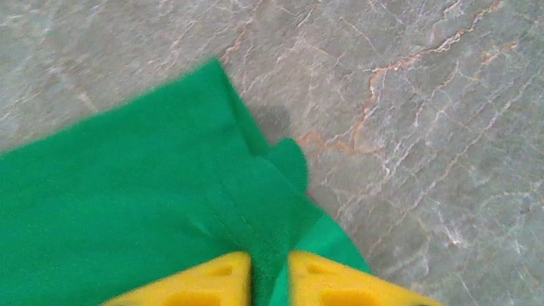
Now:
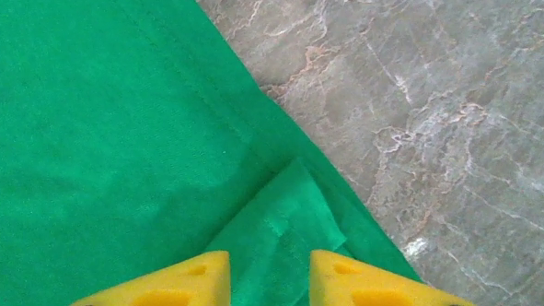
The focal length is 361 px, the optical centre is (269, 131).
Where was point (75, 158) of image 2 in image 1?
out of view
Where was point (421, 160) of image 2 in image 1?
out of view
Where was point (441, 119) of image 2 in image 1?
out of view
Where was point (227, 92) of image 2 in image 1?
out of view
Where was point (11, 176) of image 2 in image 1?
out of view
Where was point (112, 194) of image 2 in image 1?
out of view
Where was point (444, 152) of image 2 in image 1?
out of view
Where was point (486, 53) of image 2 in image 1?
out of view
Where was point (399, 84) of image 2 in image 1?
out of view
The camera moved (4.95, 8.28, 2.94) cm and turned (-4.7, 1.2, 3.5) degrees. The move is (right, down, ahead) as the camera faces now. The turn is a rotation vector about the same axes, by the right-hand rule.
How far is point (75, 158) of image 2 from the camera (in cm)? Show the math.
In image 1: out of view, so can't triangulate
Depth: about 13.4 cm
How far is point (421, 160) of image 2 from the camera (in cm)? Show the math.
In image 1: out of view, so can't triangulate
Depth: about 14.3 cm
